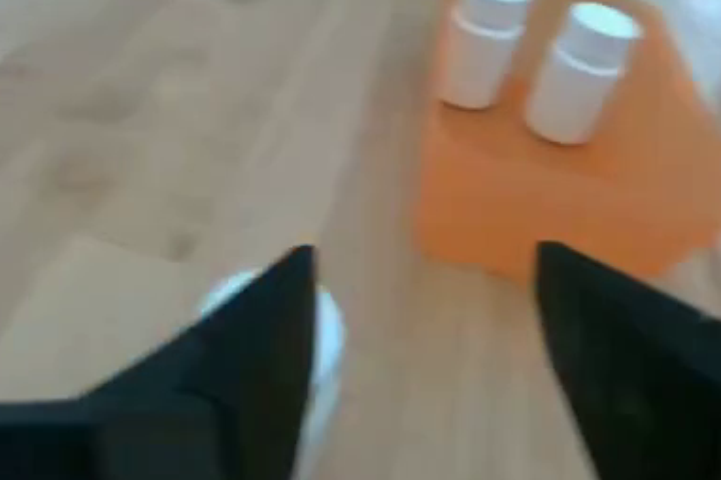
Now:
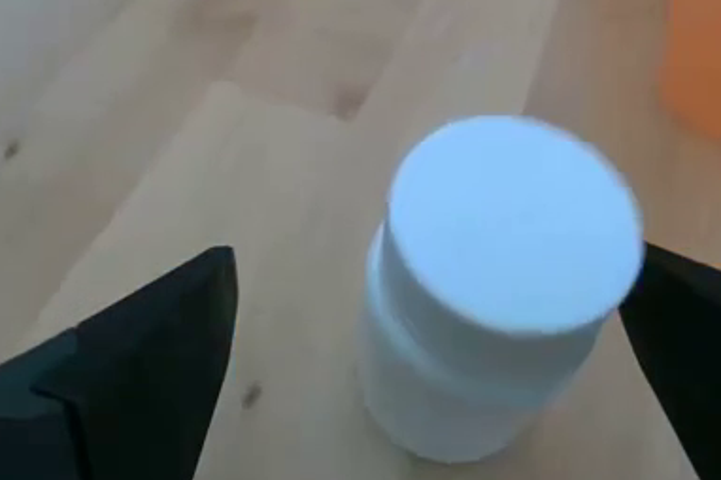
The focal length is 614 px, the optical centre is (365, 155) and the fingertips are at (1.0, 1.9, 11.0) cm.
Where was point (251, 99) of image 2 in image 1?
[105, 249]
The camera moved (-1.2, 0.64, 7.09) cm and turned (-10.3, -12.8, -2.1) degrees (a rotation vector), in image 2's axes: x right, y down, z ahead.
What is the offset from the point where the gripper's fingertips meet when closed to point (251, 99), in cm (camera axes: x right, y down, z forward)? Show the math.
Match in image 1: (105, 249)
Lens distortion: small
With the camera's turn undone = (105, 249) rotated by (10.3, 12.8, 2.1) degrees = (256, 129)
Shift in y = 129 - 99 = 30 px
Pixels from centre = 129 - 155 = -26 px
Depth = (focal length * move down - pixels from centre * move ahead) / shift = (614 * 0.64 - (-26) * 7.09) / 30 = (392.96 - (-184.34)) / 30 = 577.3 / 30 = 19.2 cm
Right of the camera = (x - centre x) * depth / focal length = (251 - 365) * 19.2 / 614 = -3.6 cm
Down from the camera = (y - centre y) * depth / focal length = (99 - 155) * 19.2 / 614 = -1.8 cm
Offset = (right, down, depth) - fingertips = (-3.6, -1.8, 19.2) - (1.0, 1.9, 11.0) = (-4.6, -3.7, 8.2) cm
Is that point where the fingertips would close? no
